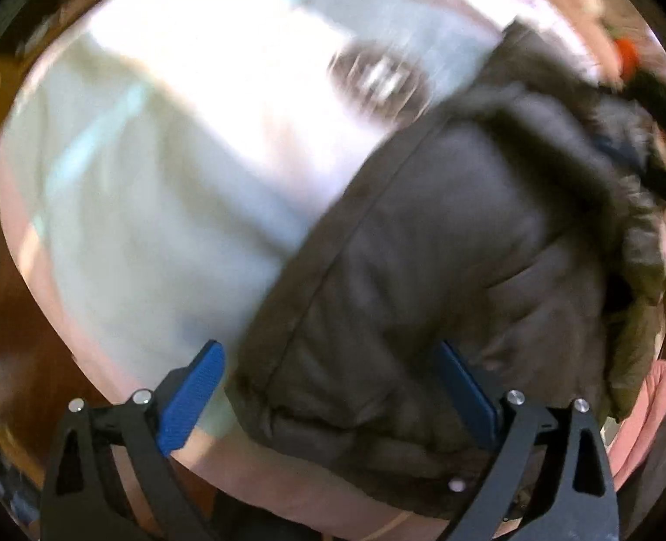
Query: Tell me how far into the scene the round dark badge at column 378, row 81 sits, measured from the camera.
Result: About 18.3 cm
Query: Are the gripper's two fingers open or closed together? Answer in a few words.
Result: Open, spread apart
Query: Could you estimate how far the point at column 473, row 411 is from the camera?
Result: About 7.6 cm
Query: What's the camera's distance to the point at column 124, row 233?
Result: About 14.7 cm
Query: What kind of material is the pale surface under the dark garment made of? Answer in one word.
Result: Fabric
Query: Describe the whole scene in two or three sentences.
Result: A dark, puffy garment lies across a pale cloth with pinkish edges, and a small round item with a dark rim sits near the top. Two black gripper fingers with blue pads reach in from the bottom of the view. Part of a dark brown surface shows at the left.
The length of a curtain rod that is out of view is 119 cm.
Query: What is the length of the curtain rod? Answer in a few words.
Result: 119 cm
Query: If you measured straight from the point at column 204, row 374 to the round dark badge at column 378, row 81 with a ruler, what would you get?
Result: About 24.0 cm
